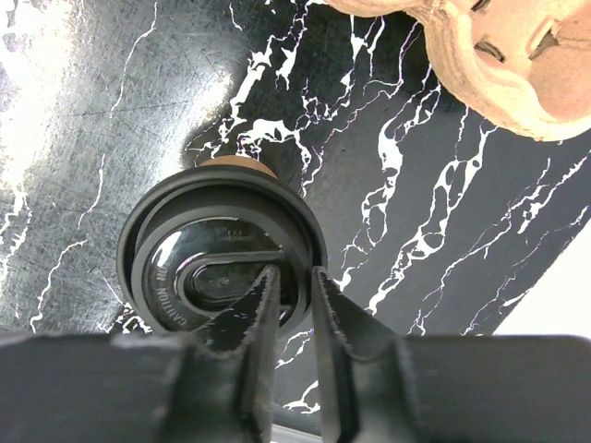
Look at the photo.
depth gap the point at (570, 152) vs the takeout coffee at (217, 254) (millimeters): 119
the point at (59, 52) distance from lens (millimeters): 194
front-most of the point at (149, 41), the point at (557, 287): point at (149, 41)
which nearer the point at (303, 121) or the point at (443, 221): point at (303, 121)
